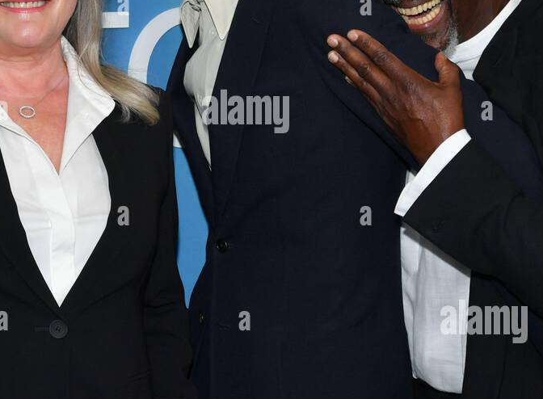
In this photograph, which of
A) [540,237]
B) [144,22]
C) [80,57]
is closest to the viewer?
[540,237]

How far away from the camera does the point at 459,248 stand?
2.46m

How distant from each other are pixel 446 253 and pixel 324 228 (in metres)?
0.29

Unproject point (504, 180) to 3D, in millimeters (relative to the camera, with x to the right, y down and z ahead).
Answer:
(496, -41, 2444)

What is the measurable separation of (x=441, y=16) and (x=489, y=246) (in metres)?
0.69

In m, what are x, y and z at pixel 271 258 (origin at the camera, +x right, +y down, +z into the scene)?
(0.00, 0.14, 2.68)

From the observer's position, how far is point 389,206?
108 inches

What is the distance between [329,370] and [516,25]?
0.95m

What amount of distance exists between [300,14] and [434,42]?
386mm

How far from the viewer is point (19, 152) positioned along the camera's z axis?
2.57 meters

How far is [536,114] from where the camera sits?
2586 mm

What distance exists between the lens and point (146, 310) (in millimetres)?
2805

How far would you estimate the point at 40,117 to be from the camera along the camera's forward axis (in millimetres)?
2672

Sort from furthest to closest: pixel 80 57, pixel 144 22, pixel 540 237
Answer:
pixel 144 22
pixel 80 57
pixel 540 237

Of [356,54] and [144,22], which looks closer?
[356,54]

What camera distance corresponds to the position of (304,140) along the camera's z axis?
2645 mm

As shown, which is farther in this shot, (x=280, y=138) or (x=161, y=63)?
(x=161, y=63)

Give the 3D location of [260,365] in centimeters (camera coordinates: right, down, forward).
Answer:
(-3, 39, 269)

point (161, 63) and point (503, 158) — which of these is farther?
point (161, 63)

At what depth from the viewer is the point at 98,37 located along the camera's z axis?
2.86m

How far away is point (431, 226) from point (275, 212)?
15.3 inches

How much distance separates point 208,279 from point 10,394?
58 centimetres

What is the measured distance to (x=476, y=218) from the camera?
2.42m
